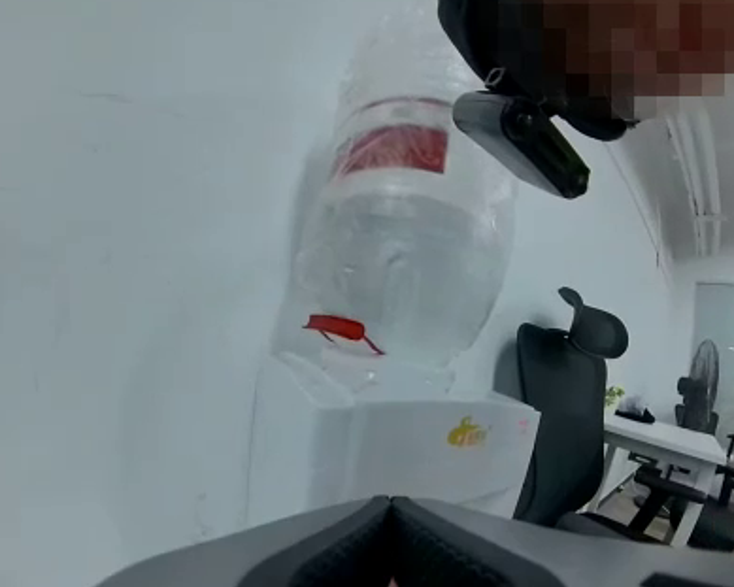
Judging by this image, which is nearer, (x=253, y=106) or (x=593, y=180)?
(x=253, y=106)

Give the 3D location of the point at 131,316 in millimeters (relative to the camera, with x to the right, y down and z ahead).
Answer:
(-313, 15, 324)

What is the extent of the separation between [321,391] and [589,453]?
2.987ft

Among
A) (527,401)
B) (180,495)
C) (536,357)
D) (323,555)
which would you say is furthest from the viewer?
(536,357)

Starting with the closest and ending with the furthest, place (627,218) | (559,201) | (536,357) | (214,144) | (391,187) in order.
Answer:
(391,187)
(214,144)
(536,357)
(559,201)
(627,218)

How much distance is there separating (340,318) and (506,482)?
257 millimetres

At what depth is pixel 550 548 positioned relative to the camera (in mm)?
48

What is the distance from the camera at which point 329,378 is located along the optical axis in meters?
0.238

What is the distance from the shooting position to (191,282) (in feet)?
1.184

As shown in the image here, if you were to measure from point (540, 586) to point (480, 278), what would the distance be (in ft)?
0.891

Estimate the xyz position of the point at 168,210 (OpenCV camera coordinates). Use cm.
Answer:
(-26.9, -12.4, 35.8)

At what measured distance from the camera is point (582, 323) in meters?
0.619

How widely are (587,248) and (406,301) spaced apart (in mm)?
1067

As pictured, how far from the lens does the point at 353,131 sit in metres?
0.318

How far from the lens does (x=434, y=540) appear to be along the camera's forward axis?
0.209ft

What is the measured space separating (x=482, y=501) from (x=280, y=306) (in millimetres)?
361

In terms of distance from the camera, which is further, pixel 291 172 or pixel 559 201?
pixel 559 201

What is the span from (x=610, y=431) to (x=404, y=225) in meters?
0.968

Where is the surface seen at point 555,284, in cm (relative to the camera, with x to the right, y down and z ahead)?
(58.4, -5.2, 79.8)

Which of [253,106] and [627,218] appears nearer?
[253,106]

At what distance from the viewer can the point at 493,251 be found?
0.286 metres

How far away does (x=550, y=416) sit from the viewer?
1.889 feet

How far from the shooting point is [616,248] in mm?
1135
